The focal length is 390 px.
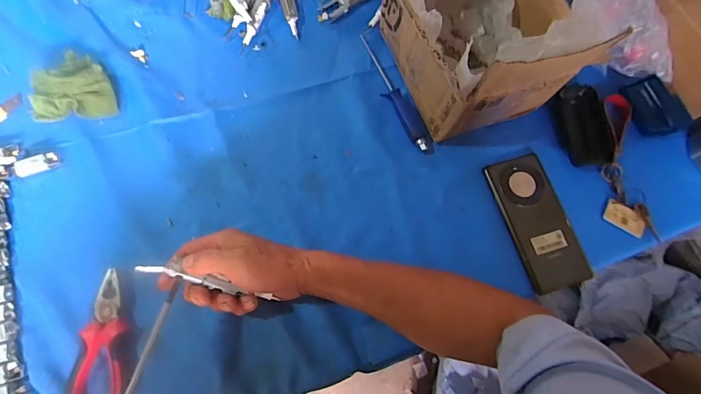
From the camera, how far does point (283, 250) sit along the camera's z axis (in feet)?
1.25

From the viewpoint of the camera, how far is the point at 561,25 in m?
0.40

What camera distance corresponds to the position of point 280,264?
364 mm

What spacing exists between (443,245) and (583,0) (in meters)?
0.32

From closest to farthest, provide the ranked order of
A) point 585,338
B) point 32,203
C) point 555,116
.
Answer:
point 585,338 < point 32,203 < point 555,116

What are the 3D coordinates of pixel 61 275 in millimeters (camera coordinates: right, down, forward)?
(-317, 86, 428)

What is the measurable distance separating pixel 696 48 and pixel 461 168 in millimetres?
330

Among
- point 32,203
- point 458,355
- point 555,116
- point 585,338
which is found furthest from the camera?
point 555,116

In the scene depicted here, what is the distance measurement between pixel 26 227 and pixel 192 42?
30.1 centimetres

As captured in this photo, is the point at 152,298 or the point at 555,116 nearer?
the point at 152,298

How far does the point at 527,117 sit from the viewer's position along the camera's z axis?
1.668ft

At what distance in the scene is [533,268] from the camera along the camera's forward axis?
45.1cm

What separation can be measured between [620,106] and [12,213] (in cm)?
75.0

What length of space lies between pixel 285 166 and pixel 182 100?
0.16 meters

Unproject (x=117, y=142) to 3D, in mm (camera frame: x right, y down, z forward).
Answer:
(-284, -66, 474)

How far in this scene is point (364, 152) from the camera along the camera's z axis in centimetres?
48.6

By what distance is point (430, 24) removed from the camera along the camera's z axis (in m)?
0.43

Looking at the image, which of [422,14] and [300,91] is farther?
[300,91]

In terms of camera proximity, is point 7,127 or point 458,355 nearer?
point 458,355

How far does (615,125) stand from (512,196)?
0.17 metres

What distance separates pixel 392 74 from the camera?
1.711 feet

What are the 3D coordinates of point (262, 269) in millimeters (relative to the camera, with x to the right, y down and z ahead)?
(-81, 66, 357)

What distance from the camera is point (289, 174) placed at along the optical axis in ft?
1.56
